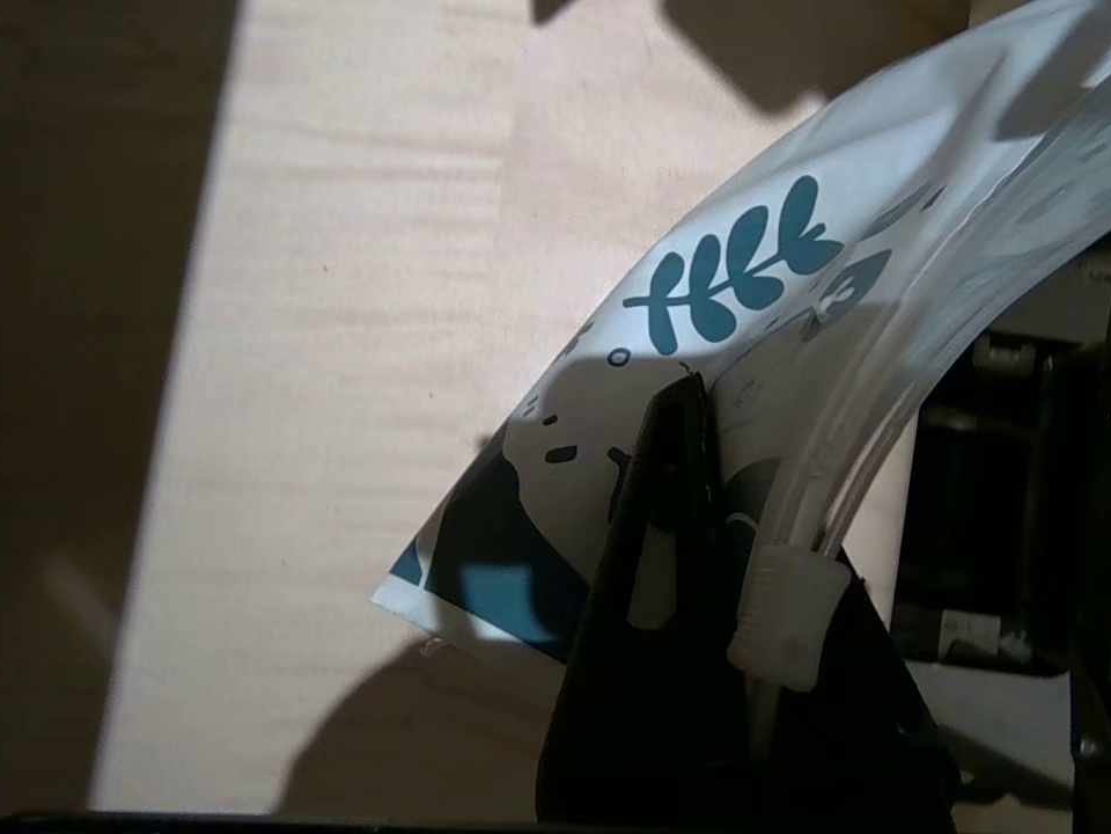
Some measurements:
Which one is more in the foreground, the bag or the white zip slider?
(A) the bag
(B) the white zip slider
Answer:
B
